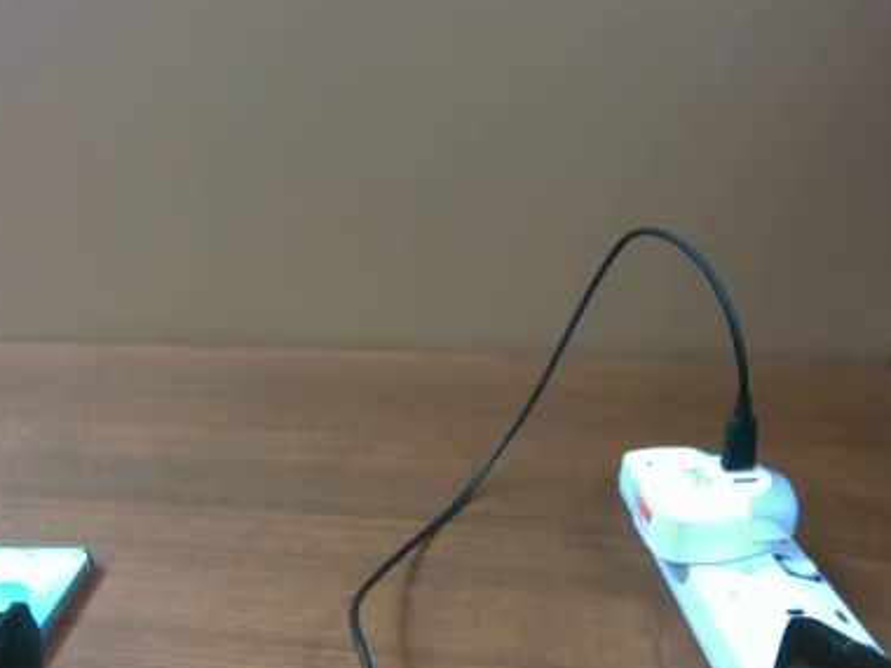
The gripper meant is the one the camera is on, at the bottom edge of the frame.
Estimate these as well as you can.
how far forward must the claw go to be level with the phone
Use mm. -> It's 234 millimeters.
Measure the sideways offset of the phone from the jaws. Use mm. -> Best guess: 193 millimeters to the left.
